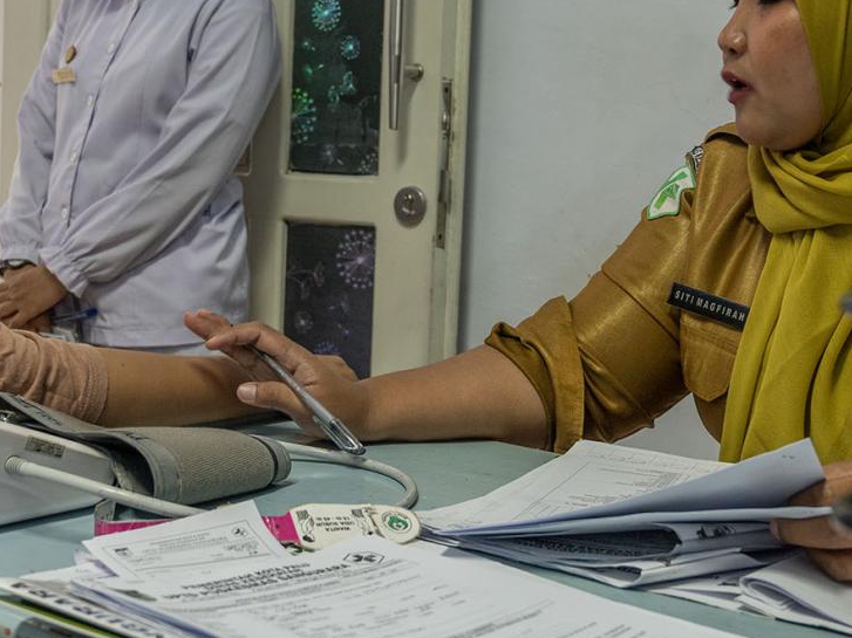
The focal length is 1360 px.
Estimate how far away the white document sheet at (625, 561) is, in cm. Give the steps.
Endpoints: (429, 539), (768, 530)
Real size ≈ 20.0 cm
Size in pixels = √((768 − 429)² + (539 − 530)²) = 339 px
Distance from the camera = focal length × real size / size in pixels = 1360 × 20.0 / 339 = 80.2 cm
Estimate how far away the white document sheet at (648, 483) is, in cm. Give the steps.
Endpoints: (434, 509), (819, 483)
Real size ≈ 22.5 cm
Size in pixels = √((819 − 434)² + (509 − 483)²) = 386 px
Distance from the camera = focal length × real size / size in pixels = 1360 × 22.5 / 386 = 79.3 cm
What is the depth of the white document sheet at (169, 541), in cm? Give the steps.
Endpoints: (75, 556), (272, 533)
Real size ≈ 10.8 cm
Size in pixels = √((272 − 75)² + (556 − 533)²) = 198 px
Distance from the camera = focal length × real size / size in pixels = 1360 × 10.8 / 198 = 74.2 cm
